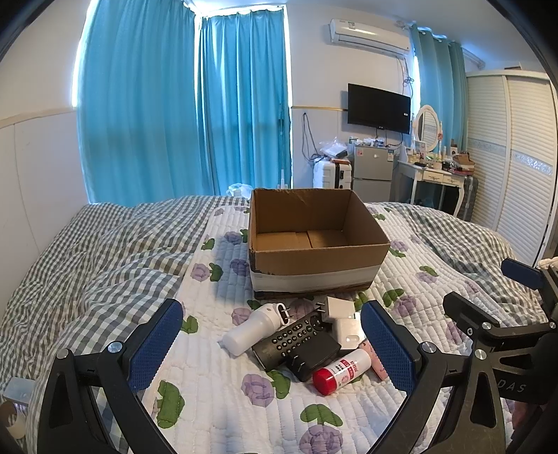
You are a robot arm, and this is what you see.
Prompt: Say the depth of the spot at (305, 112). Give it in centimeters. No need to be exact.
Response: About 195 centimeters.

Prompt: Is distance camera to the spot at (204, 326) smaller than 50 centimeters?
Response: Yes.

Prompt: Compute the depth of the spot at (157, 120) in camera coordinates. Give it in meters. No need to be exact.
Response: About 1.21 meters.

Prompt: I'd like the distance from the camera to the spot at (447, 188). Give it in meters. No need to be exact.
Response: About 1.95 meters.

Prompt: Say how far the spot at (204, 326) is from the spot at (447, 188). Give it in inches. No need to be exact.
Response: About 108 inches.

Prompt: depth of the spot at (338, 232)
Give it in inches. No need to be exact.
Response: About 20 inches.

